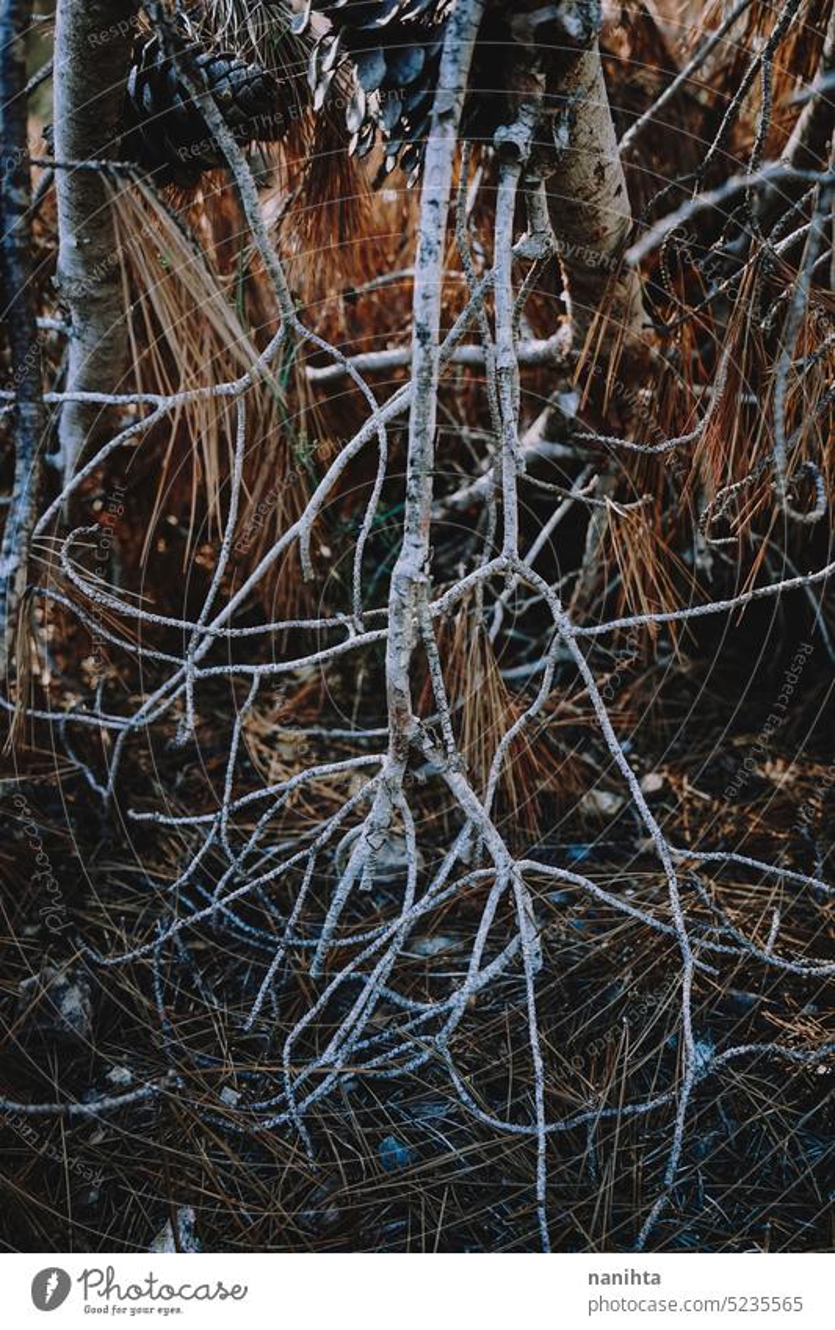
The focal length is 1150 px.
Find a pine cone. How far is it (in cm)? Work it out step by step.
Location: (179, 116)
Edges: (126, 127), (276, 85)
Span in the image = sqrt((276 - 126)^2 + (127 - 85)^2) = 156 px
True span ≈ 9.0 cm
Distance = focal length * true span / span in the image = 1150 * 9.0 / 156 = 66.3 cm
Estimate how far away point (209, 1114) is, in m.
0.640
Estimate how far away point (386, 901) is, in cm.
76.6
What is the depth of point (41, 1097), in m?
0.650
